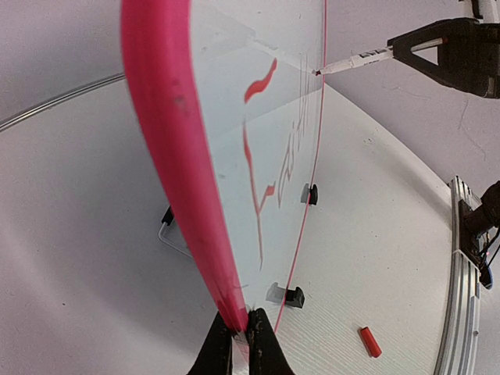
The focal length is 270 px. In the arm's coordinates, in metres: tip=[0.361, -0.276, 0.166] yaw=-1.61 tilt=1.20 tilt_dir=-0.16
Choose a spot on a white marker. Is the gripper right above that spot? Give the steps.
White marker: at (383, 54)
Going straight down, the gripper lands at: (190, 351)
Gap right in the picture ≈ 0.096 m
Gap up in the picture ≈ 0.177 m
Picture right, in the arm's axes = (cos(yaw), sin(yaw)) = (cos(-1.61), sin(-1.61)) = (-0.039, -0.999)
Picture up, in the arm's axes = (-sin(yaw), cos(yaw)) = (0.999, -0.039)
Move = gap right · picture right + gap up · picture up = 0.096 · (-0.039, -0.999) + 0.177 · (0.999, -0.039) = (0.173, -0.103) m
Target = tip + move = (0.361, -0.276) + (0.173, -0.103) = (0.534, -0.379) m
Distance to move = √(0.173² + (-0.103)²) = 0.201 m
Lined up (within 0.02 m)? 0.201 ≥ 0.02, so no
